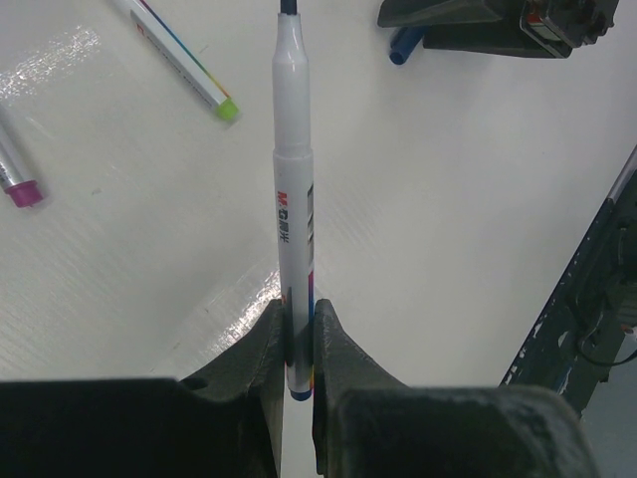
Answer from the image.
1. Taking the blue-tipped pen near 294,179 as the reference, how far behind it is the surface at 164,330 in depth? Roughly is fine.
About 0.08 m.
2. Along the viewing direction, how far away is the purple-tipped pen near 15,169? Roughly is fine.
About 0.14 m.
3. Which is more close to camera, the surface at 71,94 or the surface at 389,91?
The surface at 71,94.
